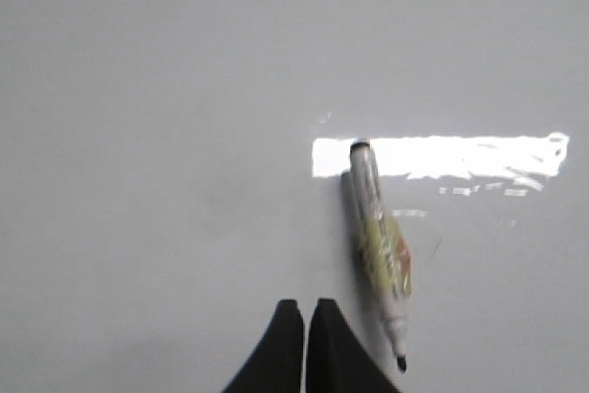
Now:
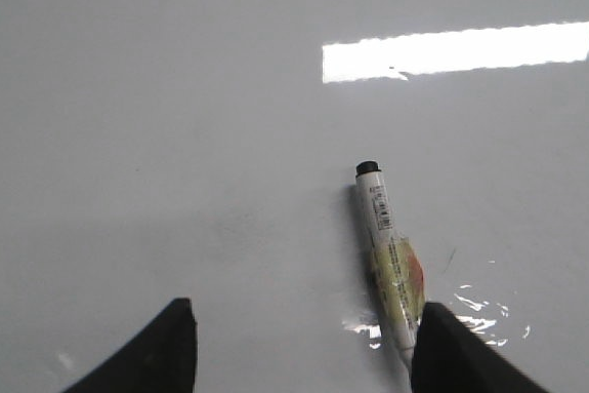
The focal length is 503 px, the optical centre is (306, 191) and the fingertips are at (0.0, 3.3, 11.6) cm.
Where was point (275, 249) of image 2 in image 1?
[264, 223]
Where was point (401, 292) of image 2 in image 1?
[389, 262]
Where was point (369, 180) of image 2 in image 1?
[361, 155]
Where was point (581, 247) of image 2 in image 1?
[561, 245]
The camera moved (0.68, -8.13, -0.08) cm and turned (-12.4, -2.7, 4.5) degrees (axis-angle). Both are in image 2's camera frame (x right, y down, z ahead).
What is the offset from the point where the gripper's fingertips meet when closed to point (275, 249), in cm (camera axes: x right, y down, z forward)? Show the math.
Same point in image 1: (264, 223)
Lens distortion: small
Corrected for the turn = (264, 223) rotated by (12.4, 2.7, -4.5) degrees = (286, 116)
Parallax in y = 116 - 249 = -133 px
Pixels from centre = 116 - 191 = -75 px
Depth = (focal length * move down - pixels from centre * move ahead) / parallax = (503 * (-8.13) - (-75) * (-0.08)) / (-133) = (-4089.39 - 6) / (-133) = -4095.39 / (-133) = 30.8 cm
Right of the camera = (x - centre x) * depth / focal length = (275 - 306) * 30.8 / 503 = -1.9 cm
Down from the camera = (y - centre y) * depth / focal length = (249 - 191) * 30.8 / 503 = 3.6 cm
Offset = (right, down, depth) - fingertips = (-1.9, 3.6, 30.8) - (0.0, 3.3, 11.6) = (-1.9, 0.3, 19.2) cm
Between the fingers? no
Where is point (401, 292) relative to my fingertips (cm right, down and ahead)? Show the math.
Same point in image 1: (389, 262)
Lens distortion: small
Corrected for the turn = (389, 262) rotated by (12.4, 2.7, -4.5) degrees = (414, 145)
Parallax in y = 145 - 292 = -147 px
Pixels from centre = 145 - 191 = -46 px
Depth = (focal length * move down - pixels from centre * move ahead) / parallax = (503 * (-8.13) - (-46) * (-0.08)) / (-147) = (-4089.39 - 3.68) / (-147) = -4093.07 / (-147) = 27.8 cm
Right of the camera = (x - centre x) * depth / focal length = (401 - 306) * 27.8 / 503 = 5.3 cm
Down from the camera = (y - centre y) * depth / focal length = (292 - 191) * 27.8 / 503 = 5.6 cm
Offset = (right, down, depth) - fingertips = (5.3, 5.6, 27.8) - (0.0, 3.3, 11.6) = (5.3, 2.3, 16.2) cm
Between the fingers? no
